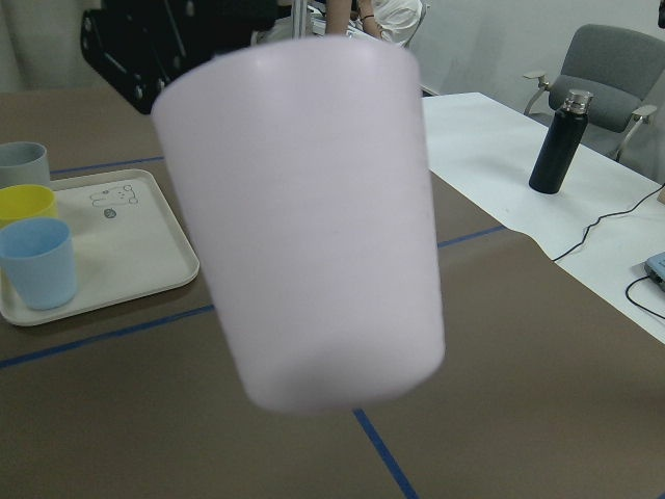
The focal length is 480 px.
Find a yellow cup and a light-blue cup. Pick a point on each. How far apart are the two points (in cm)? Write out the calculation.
Yellow cup: at (22, 202), depth ≈ 59.4 cm
Light-blue cup: at (35, 244), depth ≈ 54.5 cm
Offset in the image plane ≈ 7.1 cm
Depth offset = 59.4 - 54.5 = 4.9 cm
Total distance = sqrt(offset in the image plane^2 + depth offset^2) = sqrt(7.1^2 + 4.9^2) = 8.6 cm
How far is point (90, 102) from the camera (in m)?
1.029
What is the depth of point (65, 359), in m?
0.496
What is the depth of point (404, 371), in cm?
14.9
